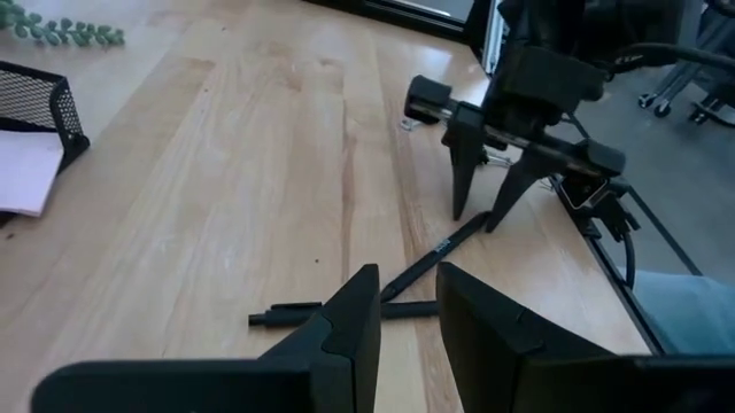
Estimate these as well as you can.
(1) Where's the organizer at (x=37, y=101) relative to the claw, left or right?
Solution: Left
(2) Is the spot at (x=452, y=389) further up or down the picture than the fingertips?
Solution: Down
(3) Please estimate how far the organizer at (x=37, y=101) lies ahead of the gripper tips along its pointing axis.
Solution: Approx. 6.1 inches
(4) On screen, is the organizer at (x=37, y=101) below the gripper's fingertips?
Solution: No
